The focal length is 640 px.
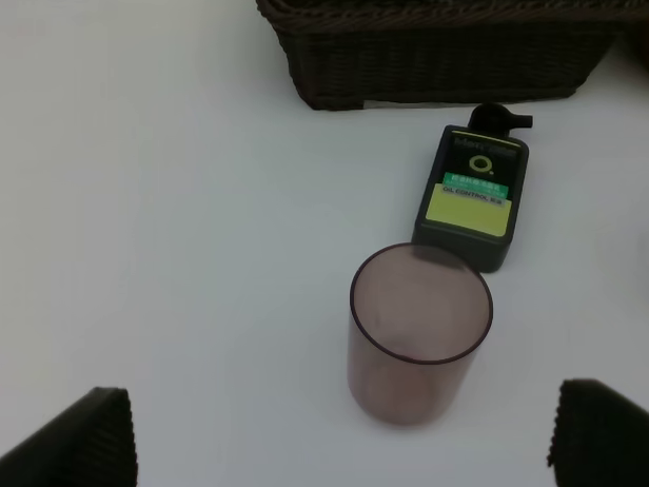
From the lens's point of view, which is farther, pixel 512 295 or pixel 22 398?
pixel 512 295

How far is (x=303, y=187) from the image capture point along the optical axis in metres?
0.488

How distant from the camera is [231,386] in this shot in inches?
15.38

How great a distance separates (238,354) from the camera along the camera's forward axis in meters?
0.403

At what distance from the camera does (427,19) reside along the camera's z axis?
0.452m

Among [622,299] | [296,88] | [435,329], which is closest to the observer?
[435,329]

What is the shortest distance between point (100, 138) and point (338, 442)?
30.7cm

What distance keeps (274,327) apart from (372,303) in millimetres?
92

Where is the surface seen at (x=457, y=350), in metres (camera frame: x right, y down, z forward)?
(0.069, 0.055, 0.329)

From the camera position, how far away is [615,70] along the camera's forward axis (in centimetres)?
57.6

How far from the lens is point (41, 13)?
60.8 centimetres

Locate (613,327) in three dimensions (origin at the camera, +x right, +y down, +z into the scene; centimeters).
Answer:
(18.9, 5.5, 41.9)

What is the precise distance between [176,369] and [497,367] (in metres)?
0.200

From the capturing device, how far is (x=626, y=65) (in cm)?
58.0

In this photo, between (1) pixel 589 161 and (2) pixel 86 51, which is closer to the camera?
(1) pixel 589 161

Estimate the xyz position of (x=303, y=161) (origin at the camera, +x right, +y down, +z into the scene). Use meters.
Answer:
(-0.016, -0.064, 0.503)

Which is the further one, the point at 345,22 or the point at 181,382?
the point at 345,22

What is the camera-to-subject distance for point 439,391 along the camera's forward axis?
1.072 ft

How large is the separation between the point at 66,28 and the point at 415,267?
0.437 m

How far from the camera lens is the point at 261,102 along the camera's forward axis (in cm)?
54.2

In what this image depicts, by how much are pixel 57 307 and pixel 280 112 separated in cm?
23.5

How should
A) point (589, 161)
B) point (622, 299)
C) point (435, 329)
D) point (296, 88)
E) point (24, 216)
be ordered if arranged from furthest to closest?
point (296, 88) > point (589, 161) > point (24, 216) > point (622, 299) > point (435, 329)

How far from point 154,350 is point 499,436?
0.710 feet
